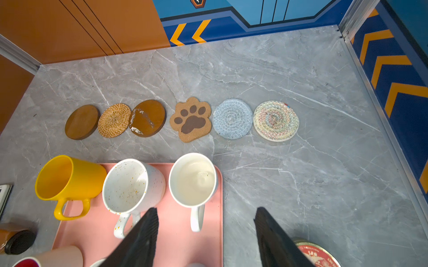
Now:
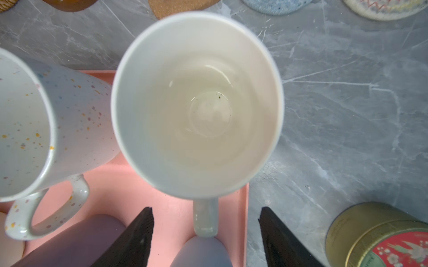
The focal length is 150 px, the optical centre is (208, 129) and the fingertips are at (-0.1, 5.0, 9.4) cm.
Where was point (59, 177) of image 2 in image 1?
[140, 207]
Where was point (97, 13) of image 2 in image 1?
[155, 138]
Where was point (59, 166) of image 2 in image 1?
[143, 201]
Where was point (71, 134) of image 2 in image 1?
[150, 188]
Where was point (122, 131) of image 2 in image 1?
[171, 186]
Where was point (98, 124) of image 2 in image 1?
[156, 186]
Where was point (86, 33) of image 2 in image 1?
[149, 146]
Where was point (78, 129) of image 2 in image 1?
[151, 186]
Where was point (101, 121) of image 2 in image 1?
[156, 184]
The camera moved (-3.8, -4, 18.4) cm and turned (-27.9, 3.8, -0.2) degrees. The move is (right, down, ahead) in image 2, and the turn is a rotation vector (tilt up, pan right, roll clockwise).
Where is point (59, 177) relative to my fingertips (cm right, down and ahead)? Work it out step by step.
Same point in image 1: (140, 207)
Lens distortion: small
With the camera's turn undone = (140, 207) rotated by (27.9, -3.8, 0.2) degrees = (136, 129)
Disparity in x = 136 − 59 = 77 px
Pixels from centre = 136 − 208 = -72 px
Depth = (focal length × move right − pixels from centre × move ahead) / disparity = (150 × (-3.8) − (-72) × 18.4) / 77 = (-570 − (-1324.8)) / 77 = 754.8 / 77 = 9.8 cm
Right of the camera = (x − centre x) × depth / focal length = (59 − 208) × 9.8 / 150 = -9.7 cm
Down from the camera = (y − centre y) × depth / focal length = (177 − 129) × 9.8 / 150 = 3.1 cm
From the fingertips = (right, down, depth) − fingertips = (-9.7, 3.1, 9.8) − (-0.1, 5.0, 9.4) = (-9.6, -1.9, 0.4) cm
Between the fingers? no
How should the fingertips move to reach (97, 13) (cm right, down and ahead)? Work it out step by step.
Same point in image 1: (155, 138)
Lens distortion: small, but non-square pixels can throw off triangulation
Depth by eye ≈ 17.9 cm
Right of the camera ≈ -13.3 cm
Down from the camera ≈ -13.0 cm
From the fingertips = (right, down, depth) − fingertips = (-13.3, -13.0, 17.9) − (-0.1, 5.0, 9.4) = (-13.2, -18.0, 8.5) cm
Between the fingers? no
